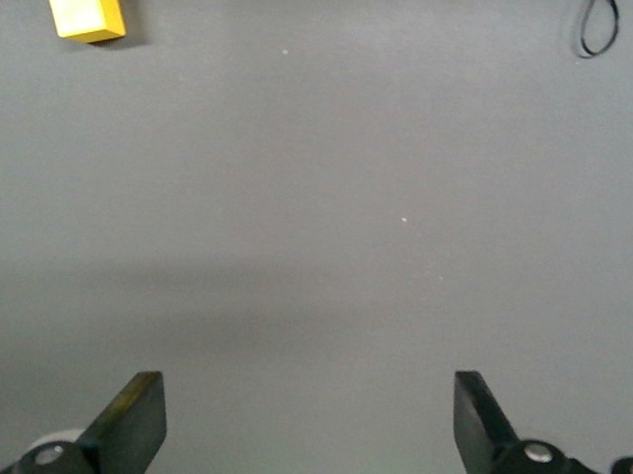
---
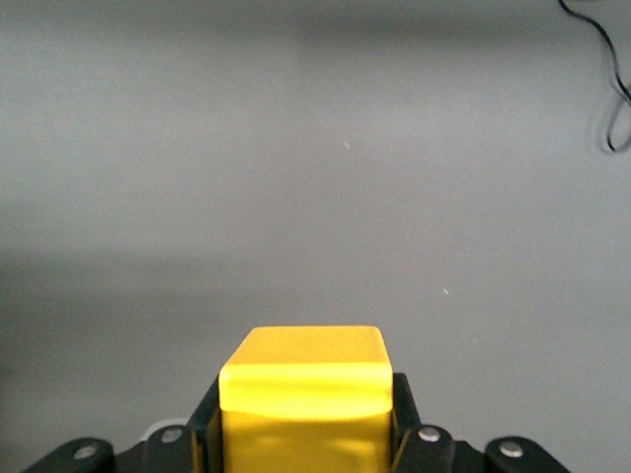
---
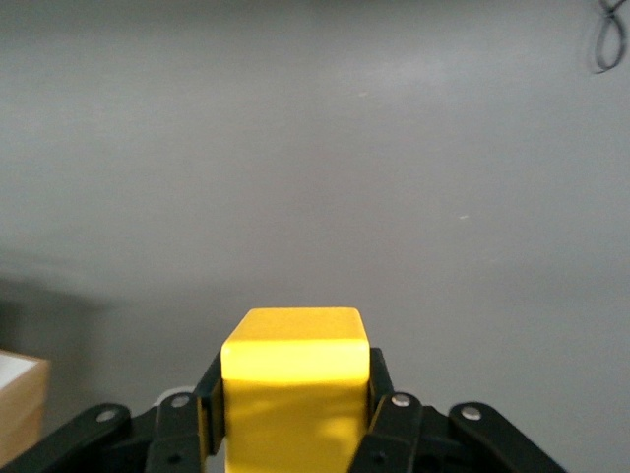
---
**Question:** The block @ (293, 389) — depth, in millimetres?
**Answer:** 124

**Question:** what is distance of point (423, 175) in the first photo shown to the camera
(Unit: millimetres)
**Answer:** 563

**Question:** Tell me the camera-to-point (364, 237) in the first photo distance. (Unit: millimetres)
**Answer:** 585

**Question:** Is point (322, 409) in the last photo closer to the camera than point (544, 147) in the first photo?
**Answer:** Yes

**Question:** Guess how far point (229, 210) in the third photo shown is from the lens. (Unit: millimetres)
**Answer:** 562

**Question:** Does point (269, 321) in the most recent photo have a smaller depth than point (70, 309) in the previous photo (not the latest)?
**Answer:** Yes

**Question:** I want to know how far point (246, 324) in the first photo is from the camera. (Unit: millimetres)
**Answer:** 619

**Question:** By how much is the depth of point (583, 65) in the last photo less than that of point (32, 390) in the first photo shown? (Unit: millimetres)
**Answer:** 137

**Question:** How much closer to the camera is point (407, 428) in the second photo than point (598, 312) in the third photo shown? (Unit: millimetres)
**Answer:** 479

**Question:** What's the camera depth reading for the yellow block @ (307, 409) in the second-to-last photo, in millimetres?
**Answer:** 125

